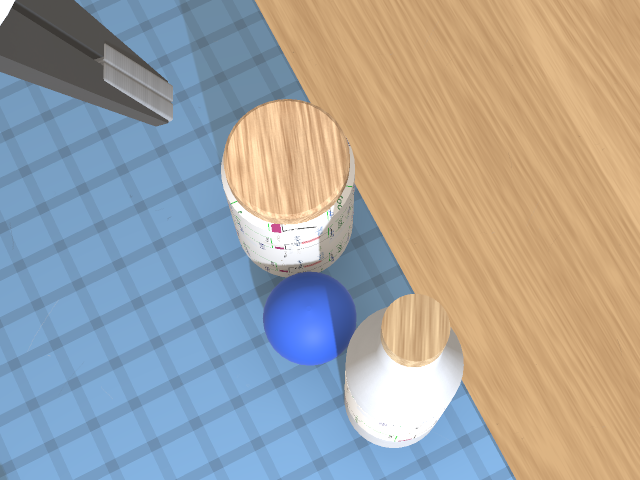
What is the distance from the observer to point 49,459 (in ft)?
2.48

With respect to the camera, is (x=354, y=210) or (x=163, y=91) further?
(x=354, y=210)

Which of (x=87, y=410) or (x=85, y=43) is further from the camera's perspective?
(x=87, y=410)

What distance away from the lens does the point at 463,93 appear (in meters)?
1.75

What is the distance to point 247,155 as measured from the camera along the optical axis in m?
0.67

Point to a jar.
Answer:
(290, 186)

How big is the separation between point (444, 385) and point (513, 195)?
113.3cm

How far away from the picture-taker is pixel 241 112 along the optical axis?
2.666 feet

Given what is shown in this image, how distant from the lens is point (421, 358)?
53.6 centimetres

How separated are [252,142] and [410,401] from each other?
0.548 ft

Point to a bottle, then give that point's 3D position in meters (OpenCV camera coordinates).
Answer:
(402, 371), at (0.038, 0.060, 0.567)

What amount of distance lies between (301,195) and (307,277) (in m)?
0.09

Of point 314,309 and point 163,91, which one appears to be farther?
point 314,309

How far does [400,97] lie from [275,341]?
3.489 feet

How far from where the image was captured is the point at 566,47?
1769mm

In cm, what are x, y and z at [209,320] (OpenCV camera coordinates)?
(-6.9, 5.1, 77.7)

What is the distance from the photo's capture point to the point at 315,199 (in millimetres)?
659

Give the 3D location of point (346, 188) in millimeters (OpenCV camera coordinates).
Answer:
(15, -28, 678)

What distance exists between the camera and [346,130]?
1741 millimetres
